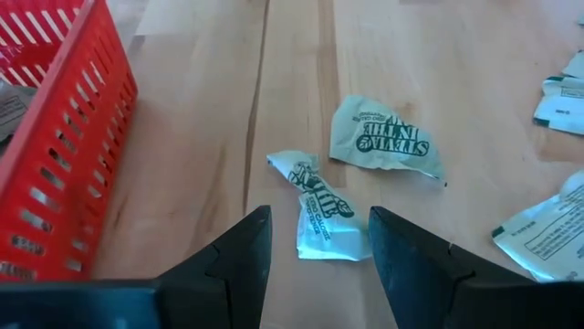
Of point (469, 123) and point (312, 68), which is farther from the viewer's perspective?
point (312, 68)

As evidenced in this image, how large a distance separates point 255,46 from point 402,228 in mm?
143

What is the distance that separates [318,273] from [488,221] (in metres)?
0.072

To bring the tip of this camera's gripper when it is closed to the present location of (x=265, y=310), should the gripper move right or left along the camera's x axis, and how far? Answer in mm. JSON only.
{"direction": "left", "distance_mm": 20}

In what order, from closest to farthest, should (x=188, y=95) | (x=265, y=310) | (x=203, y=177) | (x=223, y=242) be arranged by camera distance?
1. (x=223, y=242)
2. (x=265, y=310)
3. (x=203, y=177)
4. (x=188, y=95)

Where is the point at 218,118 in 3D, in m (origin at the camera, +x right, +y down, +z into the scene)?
(-0.039, -0.025, 0.153)

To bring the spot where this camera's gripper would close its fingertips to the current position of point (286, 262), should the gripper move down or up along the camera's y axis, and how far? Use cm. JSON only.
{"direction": "down", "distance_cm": 1.8}

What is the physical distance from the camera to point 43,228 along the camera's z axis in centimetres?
8.7

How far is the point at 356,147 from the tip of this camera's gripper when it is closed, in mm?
41

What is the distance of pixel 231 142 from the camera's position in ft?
0.474

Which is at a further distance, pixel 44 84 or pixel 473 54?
pixel 473 54

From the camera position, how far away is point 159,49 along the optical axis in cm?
18.3

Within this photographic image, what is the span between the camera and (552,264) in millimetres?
104

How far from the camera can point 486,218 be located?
11.9 centimetres

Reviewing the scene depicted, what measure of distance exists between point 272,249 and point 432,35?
0.158 m

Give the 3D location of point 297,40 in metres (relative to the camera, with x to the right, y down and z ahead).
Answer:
(0.002, -0.078, 0.181)

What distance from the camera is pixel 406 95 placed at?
0.154 metres

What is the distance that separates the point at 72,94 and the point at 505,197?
17.0 centimetres

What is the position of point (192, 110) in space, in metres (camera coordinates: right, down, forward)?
(-0.054, -0.030, 0.156)

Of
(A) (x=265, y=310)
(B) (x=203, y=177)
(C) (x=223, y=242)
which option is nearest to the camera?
(C) (x=223, y=242)

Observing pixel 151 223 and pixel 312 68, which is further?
pixel 312 68

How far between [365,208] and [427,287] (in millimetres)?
57

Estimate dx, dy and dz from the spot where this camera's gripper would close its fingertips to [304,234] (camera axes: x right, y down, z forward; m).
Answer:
(-0.006, 0.007, 0.003)

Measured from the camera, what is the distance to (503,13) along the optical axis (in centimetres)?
18.5

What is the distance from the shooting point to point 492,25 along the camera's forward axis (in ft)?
0.591

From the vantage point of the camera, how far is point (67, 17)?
131 millimetres

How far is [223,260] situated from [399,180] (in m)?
0.090
